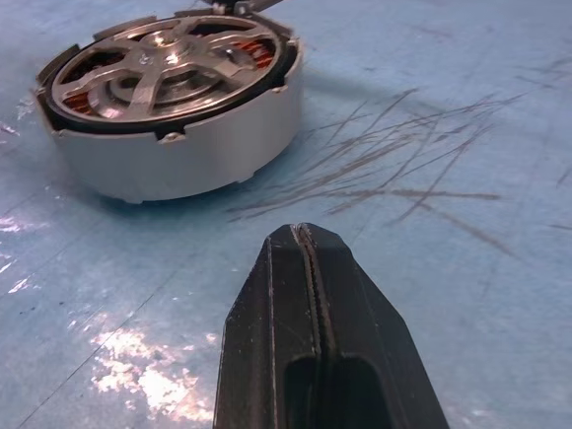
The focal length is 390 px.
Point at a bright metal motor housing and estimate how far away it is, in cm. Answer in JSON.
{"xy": [174, 107], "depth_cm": 11.7}
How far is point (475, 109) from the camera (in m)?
0.154
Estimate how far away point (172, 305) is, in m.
0.107
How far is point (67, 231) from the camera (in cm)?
13.1
